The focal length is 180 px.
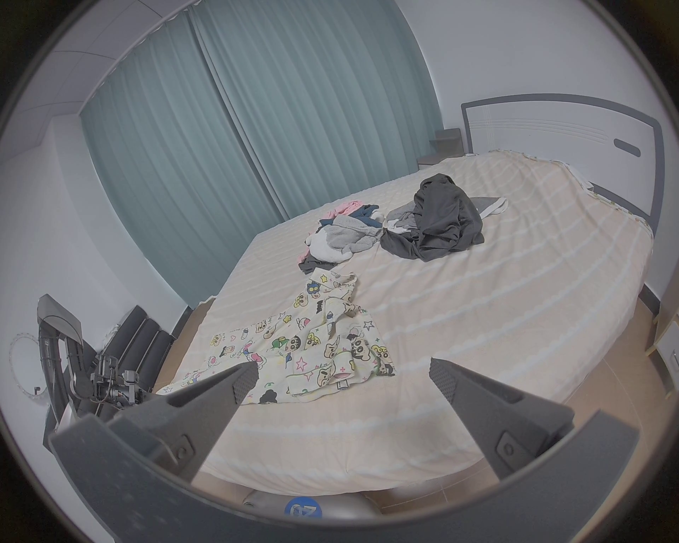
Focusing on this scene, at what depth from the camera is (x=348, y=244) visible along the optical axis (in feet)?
2.088

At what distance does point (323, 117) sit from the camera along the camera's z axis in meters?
1.178

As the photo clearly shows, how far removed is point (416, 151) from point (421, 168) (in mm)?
166

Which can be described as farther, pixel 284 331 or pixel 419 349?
pixel 284 331

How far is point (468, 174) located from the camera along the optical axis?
79.4 centimetres

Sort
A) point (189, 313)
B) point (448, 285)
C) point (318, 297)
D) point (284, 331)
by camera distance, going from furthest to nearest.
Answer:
point (189, 313) → point (318, 297) → point (284, 331) → point (448, 285)

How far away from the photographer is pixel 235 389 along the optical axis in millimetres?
67

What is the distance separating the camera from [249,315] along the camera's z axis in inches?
23.06

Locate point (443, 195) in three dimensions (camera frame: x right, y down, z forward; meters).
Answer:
(0.311, -0.227, 0.479)

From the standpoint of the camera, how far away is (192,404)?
0.042 m

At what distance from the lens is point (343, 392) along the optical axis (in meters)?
0.290

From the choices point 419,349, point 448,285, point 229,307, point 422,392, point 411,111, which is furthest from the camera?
point 411,111

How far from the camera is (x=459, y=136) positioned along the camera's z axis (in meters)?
1.185

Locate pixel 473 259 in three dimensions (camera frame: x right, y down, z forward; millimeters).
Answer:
(351, -32, 413)

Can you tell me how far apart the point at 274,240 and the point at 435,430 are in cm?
118.5

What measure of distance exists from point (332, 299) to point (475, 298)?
320mm

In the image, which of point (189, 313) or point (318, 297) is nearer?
point (318, 297)

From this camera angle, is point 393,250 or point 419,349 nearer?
point 419,349

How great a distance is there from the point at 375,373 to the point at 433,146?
206.2 centimetres

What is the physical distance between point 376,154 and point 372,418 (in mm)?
1740

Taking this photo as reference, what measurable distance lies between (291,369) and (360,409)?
149mm

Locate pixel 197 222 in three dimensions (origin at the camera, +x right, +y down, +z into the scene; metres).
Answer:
(-1.346, -0.466, 1.439)

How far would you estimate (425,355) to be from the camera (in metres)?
0.292
